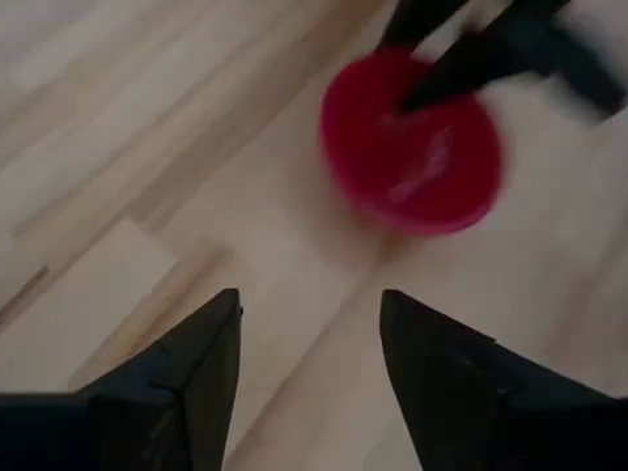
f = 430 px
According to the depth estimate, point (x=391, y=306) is 10.1cm from the camera.
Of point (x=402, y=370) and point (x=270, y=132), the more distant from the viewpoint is point (x=270, y=132).
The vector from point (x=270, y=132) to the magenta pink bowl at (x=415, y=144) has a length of 9.5cm.
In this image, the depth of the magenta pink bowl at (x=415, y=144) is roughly 27.5cm.
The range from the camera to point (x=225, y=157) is 27.1cm.
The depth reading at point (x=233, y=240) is 25.8cm.
